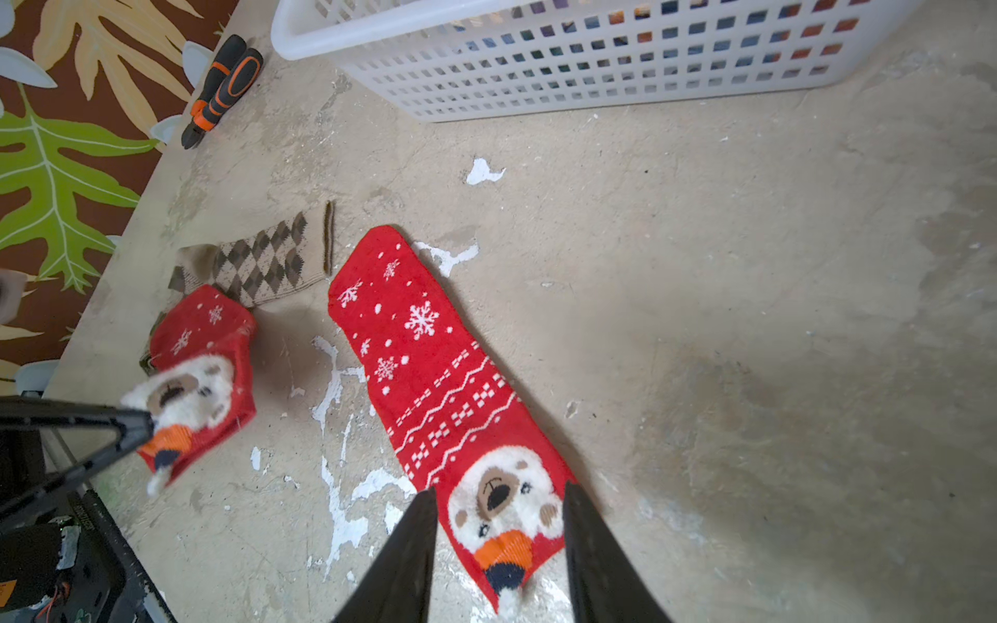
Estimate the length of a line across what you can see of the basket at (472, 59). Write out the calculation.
Actual size ~ 27.8 cm
Edges: (335, 60), (862, 60)
Size in the image = 862 - 335 = 527 px
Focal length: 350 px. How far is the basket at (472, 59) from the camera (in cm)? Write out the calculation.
Depth = focal length * actual size / size in the image = 350 * 27.8 / 527 = 18.5 cm
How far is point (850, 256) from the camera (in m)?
0.159
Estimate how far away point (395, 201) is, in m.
0.290
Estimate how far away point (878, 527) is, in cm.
13.4
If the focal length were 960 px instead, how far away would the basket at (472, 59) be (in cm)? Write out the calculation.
Depth = focal length * actual size / size in the image = 960 * 27.8 / 527 = 50.6 cm
